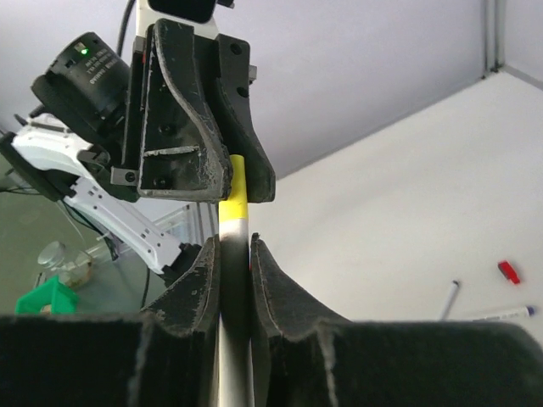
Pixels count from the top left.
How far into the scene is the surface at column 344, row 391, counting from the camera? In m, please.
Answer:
around 0.034 metres
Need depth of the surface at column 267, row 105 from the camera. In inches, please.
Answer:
around 32.5 inches
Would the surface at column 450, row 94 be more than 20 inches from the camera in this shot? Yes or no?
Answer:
yes
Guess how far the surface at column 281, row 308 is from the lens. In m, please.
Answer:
around 0.081 metres
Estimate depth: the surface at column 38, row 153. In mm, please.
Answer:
around 425 millimetres
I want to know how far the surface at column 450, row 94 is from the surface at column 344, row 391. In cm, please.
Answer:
around 101.4 centimetres
